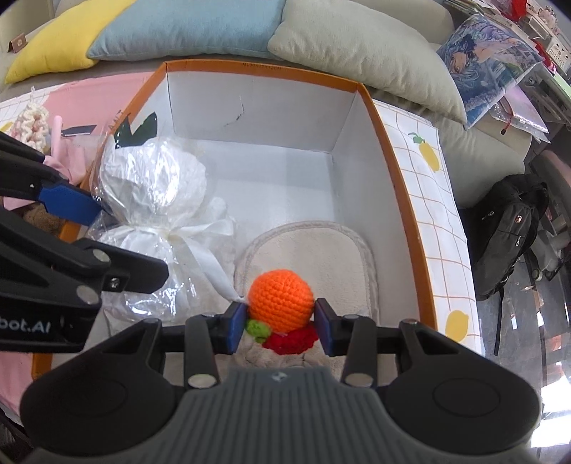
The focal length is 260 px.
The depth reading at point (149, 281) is 0.107 metres.
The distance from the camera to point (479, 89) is 0.468 metres.
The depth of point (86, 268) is 0.067 metres.
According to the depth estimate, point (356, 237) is 0.230 metres from the camera.
